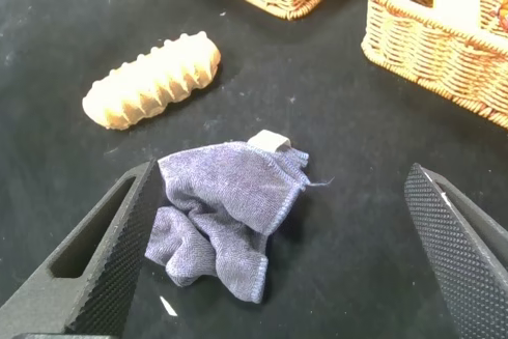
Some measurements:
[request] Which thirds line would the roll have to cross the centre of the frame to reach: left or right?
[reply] right
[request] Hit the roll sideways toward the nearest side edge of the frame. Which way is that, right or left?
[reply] left
